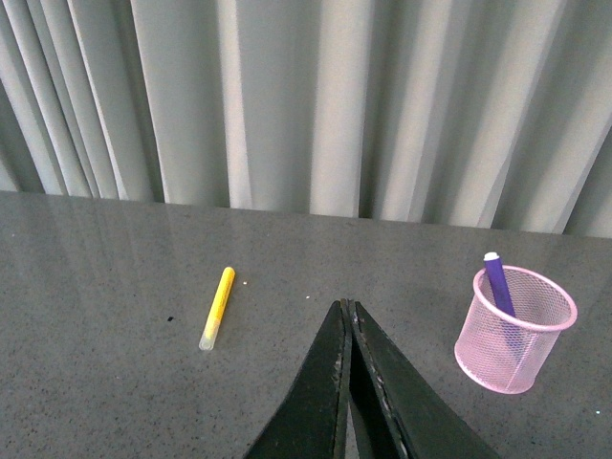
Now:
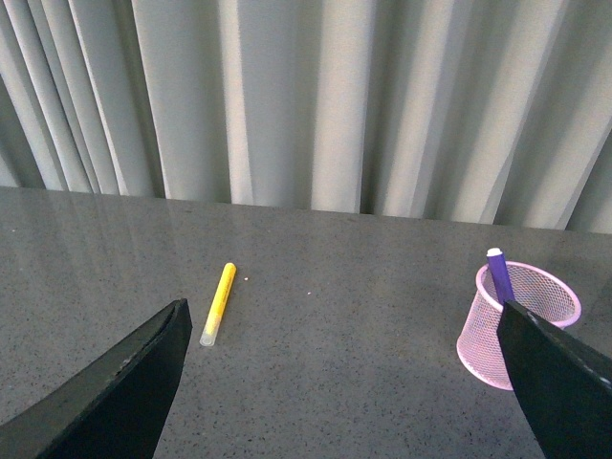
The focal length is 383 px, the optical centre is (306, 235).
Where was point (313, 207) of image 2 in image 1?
[311, 212]
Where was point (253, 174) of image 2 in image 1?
[252, 178]
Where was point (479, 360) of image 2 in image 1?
[477, 363]
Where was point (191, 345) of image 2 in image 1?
[190, 349]
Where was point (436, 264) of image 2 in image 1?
[434, 268]
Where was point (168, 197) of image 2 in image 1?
[167, 201]
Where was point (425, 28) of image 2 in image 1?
[422, 33]
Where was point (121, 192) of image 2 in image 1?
[121, 197]
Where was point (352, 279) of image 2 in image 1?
[350, 283]
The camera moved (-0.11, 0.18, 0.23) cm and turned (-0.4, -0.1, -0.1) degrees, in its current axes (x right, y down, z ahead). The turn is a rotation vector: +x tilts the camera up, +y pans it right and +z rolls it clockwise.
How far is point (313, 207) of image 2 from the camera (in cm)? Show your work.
In image 1: (311, 212)
Lens distortion: small
With the camera's turn undone = (311, 212) rotated by (0.4, 0.1, 0.1) degrees = (312, 209)
Disparity in y = 209 - 207 = 2 px, too small to triangulate
Depth ≈ 69.6 cm
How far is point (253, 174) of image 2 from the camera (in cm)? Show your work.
In image 1: (252, 178)
Lens distortion: small
With the camera's turn undone = (252, 178) rotated by (0.4, 0.1, 0.1) degrees = (253, 175)
Disparity in y = 175 - 174 = 1 px, too small to triangulate
Depth ≈ 64.7 cm
